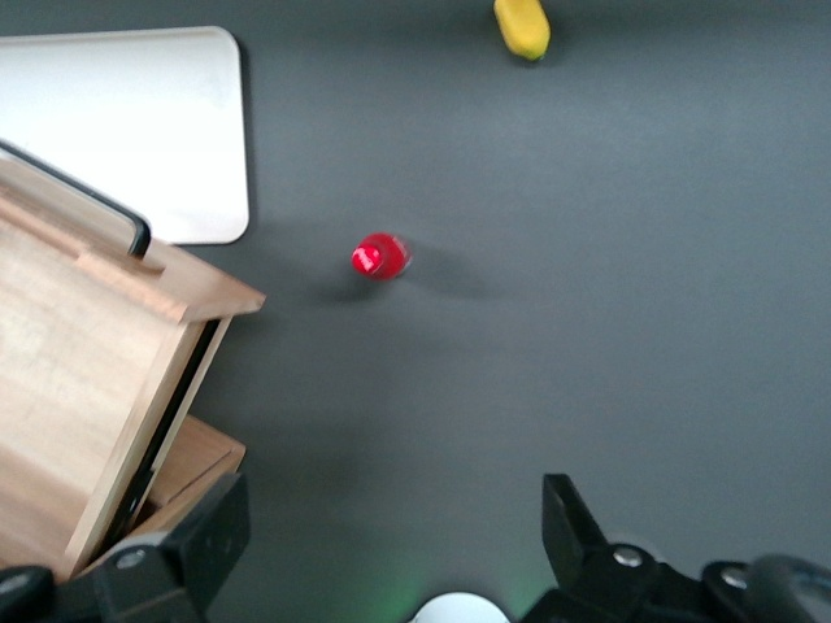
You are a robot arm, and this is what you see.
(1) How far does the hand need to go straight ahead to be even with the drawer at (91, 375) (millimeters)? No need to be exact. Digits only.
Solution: 315
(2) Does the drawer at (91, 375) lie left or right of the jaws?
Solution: left
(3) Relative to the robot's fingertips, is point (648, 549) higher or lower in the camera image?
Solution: lower
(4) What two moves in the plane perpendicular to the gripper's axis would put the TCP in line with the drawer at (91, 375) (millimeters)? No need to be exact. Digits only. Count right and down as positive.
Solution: -309, 49
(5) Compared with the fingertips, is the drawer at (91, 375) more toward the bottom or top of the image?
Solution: top
